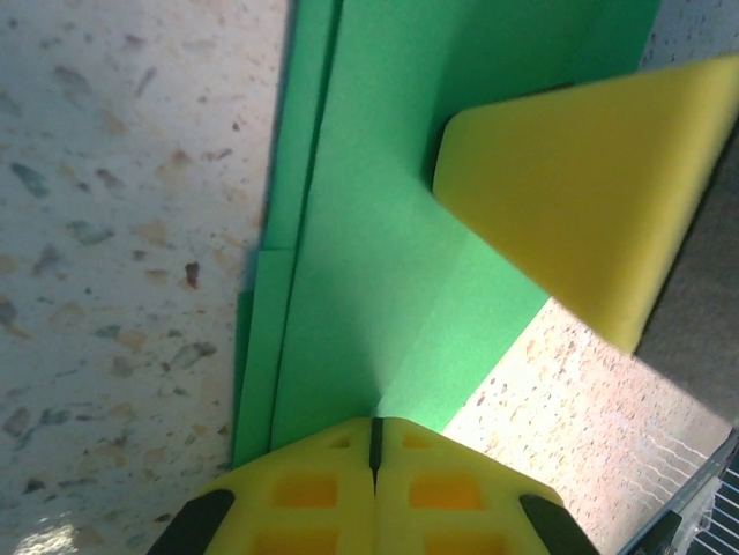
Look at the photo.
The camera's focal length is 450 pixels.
gripper axis vs the green paper at (407, 309): inside 0.01 m? (Y/N)
N.
What distance along the pointing axis separates the jaws from the green paper at (407, 309)? Report lengths in m.
0.007 m.
